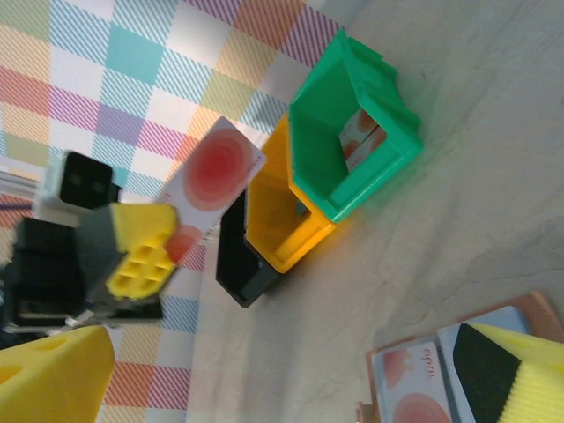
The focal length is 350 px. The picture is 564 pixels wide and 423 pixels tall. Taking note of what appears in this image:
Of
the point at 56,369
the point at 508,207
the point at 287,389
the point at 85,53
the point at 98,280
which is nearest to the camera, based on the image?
the point at 56,369

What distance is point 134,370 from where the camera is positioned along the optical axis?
0.783m

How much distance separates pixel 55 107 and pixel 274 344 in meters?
0.638

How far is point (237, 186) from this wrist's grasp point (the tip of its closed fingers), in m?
0.122

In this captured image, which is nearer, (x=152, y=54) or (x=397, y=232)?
(x=397, y=232)

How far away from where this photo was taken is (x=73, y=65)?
0.624 m

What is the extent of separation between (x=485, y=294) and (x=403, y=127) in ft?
0.515

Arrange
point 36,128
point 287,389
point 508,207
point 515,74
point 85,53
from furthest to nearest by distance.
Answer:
point 36,128, point 85,53, point 287,389, point 515,74, point 508,207

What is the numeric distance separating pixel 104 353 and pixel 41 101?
30.64 inches

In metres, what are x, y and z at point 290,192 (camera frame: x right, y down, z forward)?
(0.019, -0.031, 0.533)

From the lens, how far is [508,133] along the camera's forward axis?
0.830ft

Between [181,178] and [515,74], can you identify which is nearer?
[181,178]

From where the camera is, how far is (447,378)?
0.232 meters

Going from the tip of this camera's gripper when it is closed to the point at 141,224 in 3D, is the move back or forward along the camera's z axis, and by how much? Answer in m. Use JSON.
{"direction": "forward", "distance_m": 0.114}

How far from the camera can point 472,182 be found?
269 mm

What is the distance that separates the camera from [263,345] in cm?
50.9

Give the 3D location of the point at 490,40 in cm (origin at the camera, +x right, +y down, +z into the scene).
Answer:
(18.1, -14.6, 29.2)

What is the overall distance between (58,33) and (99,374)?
2.231 ft

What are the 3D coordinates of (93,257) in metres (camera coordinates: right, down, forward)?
(-0.111, 0.027, 0.207)

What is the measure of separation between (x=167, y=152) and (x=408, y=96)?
1.903 ft

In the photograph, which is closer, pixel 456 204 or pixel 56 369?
pixel 56 369

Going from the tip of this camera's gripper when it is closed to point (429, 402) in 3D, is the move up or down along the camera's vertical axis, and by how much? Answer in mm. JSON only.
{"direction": "down", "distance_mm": 96}

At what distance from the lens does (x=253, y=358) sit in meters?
0.525

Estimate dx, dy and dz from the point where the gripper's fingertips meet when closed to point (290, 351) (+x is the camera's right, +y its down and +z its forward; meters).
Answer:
(0.014, 0.140, 0.345)

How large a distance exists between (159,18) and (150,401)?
773mm

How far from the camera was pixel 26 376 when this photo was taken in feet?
0.215

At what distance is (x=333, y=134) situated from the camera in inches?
18.39
